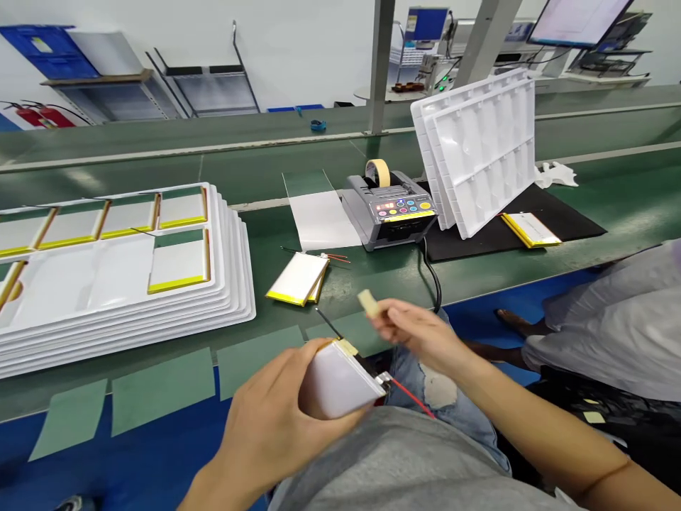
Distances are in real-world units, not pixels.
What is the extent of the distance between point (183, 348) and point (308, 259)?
0.257 m

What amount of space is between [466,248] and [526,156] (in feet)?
1.268

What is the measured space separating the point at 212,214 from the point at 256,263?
0.449ft

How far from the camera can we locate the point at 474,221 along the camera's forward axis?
45.1cm

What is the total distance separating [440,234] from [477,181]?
0.513 ft

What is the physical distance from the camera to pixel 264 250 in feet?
1.520

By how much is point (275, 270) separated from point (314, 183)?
364mm

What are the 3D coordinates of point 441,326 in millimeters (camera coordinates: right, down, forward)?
(103, 96, 221)

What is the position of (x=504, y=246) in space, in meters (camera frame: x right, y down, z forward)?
(0.348, -0.025, 0.451)

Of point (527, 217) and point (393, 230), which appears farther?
point (527, 217)

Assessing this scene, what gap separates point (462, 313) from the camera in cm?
110.5

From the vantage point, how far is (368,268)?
0.430m

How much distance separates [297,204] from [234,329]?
0.378 meters

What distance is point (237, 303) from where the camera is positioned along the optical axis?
0.335 m

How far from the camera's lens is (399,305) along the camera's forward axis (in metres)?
0.246

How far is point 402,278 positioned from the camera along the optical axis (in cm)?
41.4

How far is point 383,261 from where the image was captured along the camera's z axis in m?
0.441

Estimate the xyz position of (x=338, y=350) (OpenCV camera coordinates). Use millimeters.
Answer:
(-1, 104, 185)

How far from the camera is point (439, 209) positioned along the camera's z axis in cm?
43.0
